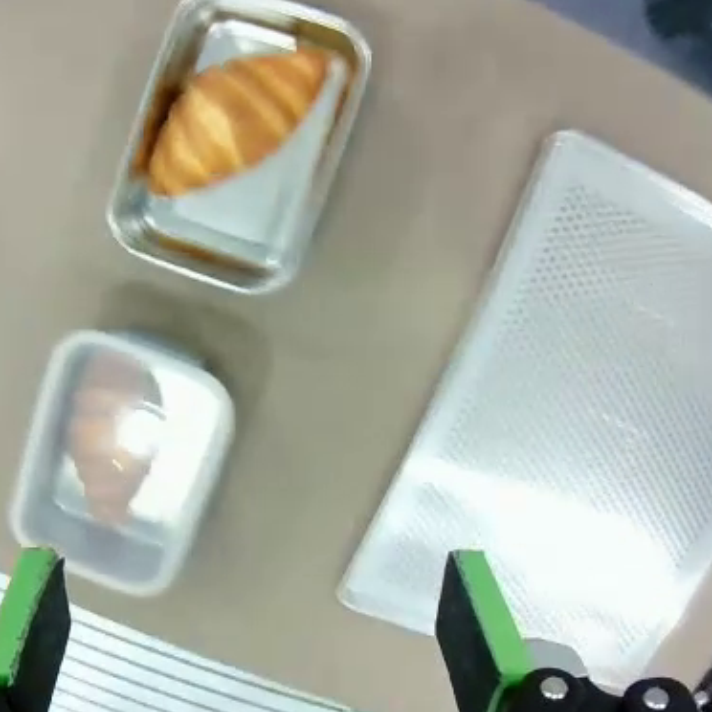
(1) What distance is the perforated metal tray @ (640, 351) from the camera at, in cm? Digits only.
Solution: 47.5
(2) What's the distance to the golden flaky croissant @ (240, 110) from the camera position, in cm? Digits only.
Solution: 42.0
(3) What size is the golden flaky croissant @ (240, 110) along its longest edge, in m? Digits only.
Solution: 0.123
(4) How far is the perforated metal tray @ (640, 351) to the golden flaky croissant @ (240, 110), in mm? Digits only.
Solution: 344
